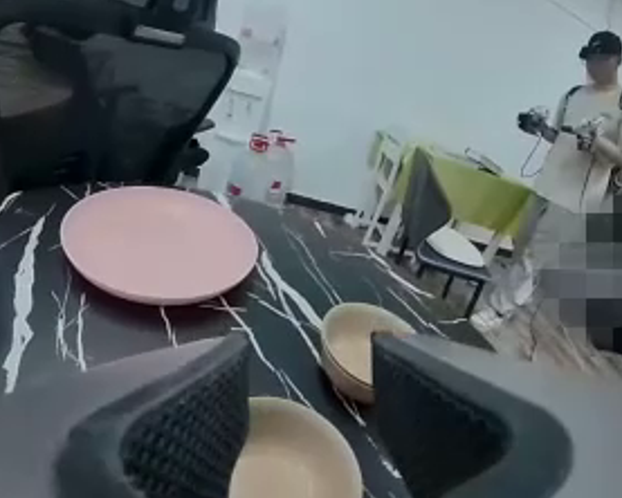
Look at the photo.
**How far back from the lens is the spot at pixel (43,238)?**
Approx. 0.361 metres

**What is the distance between the camera and the spot at pixel (311,490)?**
Approx. 0.238 metres

**How far does the pink plate at pixel (160,241) lie from the point of view of this shot?**
Approx. 0.437 metres

**The spot at pixel (212,310) or the spot at pixel (517,30): which one is nearer the camera?**
The spot at pixel (212,310)

